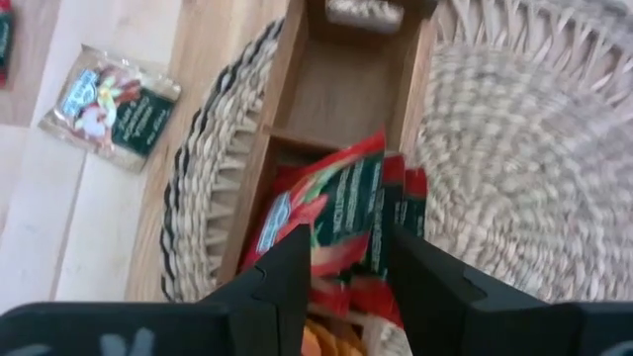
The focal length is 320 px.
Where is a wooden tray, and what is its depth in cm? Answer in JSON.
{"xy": [343, 93], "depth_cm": 20.6}
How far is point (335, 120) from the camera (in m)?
0.204
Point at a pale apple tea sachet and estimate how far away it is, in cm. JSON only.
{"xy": [109, 115], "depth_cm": 21.0}
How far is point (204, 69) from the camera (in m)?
0.220
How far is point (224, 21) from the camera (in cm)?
22.5
